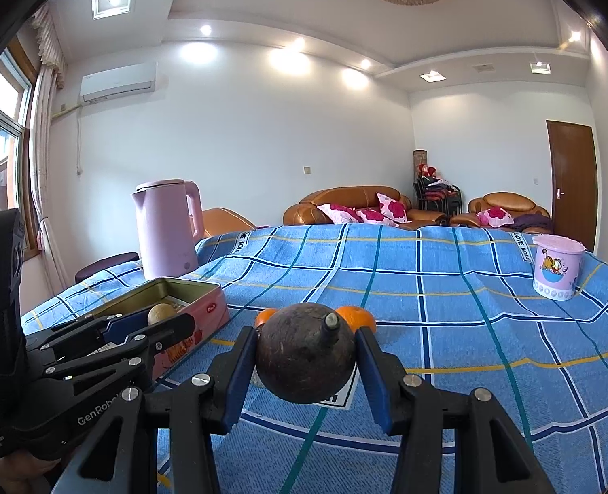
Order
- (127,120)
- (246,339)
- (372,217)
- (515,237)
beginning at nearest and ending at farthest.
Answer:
(246,339)
(515,237)
(127,120)
(372,217)

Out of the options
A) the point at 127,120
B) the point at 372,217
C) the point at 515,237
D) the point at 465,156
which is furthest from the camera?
the point at 465,156

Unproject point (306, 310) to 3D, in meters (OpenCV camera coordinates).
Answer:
(0.001, 0.028, 0.108)

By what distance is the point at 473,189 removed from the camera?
3.325 metres

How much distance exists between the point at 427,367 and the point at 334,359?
0.455ft

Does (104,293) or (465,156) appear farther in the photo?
(465,156)

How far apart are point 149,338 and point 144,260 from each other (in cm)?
44.9

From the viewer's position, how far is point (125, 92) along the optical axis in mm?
1540

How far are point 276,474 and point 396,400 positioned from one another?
104mm

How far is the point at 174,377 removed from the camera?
19.0cm

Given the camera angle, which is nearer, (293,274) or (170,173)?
(293,274)

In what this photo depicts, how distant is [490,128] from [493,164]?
0.629 metres

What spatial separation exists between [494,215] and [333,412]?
11.295ft

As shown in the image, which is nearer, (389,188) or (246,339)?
(246,339)

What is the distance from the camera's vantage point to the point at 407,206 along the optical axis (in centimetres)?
345.7

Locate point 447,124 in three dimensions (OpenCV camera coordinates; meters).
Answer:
(2.484, -2.192, 3.434)

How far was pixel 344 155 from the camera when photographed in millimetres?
3175

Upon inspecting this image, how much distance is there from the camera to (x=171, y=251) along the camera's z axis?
478 mm

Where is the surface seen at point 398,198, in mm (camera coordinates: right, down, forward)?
(1390, -727, 3438)

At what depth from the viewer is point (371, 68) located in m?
3.080

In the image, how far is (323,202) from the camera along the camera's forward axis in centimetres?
273.0

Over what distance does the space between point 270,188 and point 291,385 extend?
2.688 m

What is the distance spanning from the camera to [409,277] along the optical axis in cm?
37.2
